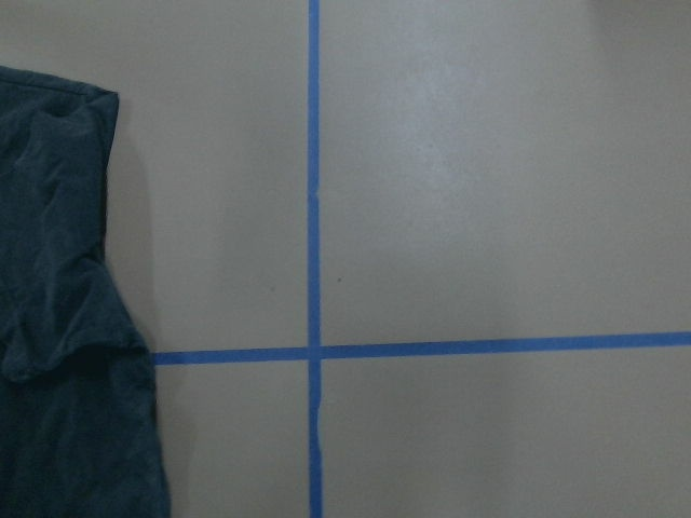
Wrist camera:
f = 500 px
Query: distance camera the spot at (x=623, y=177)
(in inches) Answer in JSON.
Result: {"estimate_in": 15.6}
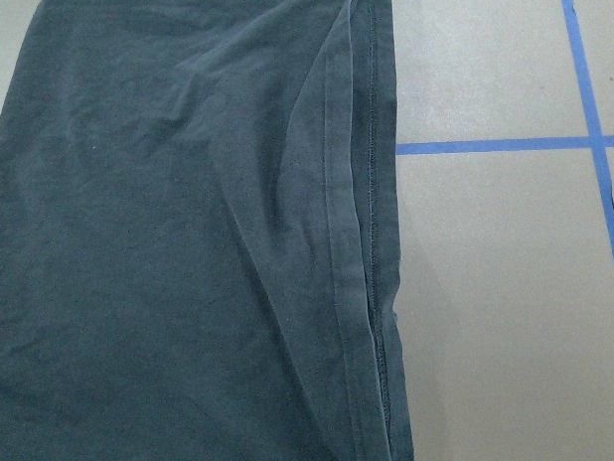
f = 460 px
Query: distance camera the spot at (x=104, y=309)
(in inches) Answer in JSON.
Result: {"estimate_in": 13.6}
